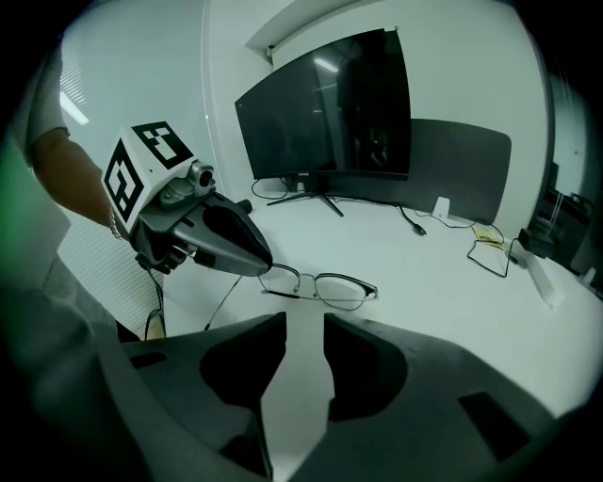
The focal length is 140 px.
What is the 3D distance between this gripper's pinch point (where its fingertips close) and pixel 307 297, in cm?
8.1

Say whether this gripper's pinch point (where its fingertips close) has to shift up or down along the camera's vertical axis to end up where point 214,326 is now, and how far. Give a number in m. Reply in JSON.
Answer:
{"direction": "down", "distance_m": 0.058}

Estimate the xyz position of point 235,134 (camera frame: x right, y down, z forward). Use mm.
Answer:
(-402, -638, 671)

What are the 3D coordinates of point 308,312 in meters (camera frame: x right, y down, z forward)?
(0.006, 0.085, 0.164)

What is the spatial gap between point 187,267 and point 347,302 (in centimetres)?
34.3

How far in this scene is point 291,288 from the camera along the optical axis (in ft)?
0.657

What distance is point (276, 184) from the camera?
2.447 ft

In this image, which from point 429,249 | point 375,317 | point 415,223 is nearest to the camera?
point 375,317

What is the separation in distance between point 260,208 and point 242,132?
14.70 inches

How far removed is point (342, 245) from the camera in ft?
0.898

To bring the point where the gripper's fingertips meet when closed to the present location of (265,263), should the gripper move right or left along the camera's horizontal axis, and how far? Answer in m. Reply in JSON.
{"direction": "left", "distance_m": 0.036}

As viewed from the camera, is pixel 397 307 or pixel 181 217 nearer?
pixel 181 217

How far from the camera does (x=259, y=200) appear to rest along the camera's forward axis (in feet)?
2.285

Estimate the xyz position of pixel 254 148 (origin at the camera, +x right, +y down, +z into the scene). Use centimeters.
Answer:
(-20.9, -40.6, 53.0)

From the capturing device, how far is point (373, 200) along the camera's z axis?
458 millimetres

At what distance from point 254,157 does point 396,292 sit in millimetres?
688

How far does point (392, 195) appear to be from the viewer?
15.72 inches

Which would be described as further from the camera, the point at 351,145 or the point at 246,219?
the point at 351,145

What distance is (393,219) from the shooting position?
0.339 m

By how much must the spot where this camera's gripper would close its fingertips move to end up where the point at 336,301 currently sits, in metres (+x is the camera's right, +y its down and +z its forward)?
(0.049, 0.022, 0.064)

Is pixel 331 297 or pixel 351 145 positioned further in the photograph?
pixel 351 145

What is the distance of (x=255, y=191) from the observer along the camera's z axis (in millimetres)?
862

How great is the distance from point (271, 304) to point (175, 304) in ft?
0.596

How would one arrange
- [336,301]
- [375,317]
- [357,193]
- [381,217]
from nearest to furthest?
[375,317]
[336,301]
[381,217]
[357,193]

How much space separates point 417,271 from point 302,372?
20.9 cm

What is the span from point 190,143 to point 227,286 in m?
0.823

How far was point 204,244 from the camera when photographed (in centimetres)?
11.4
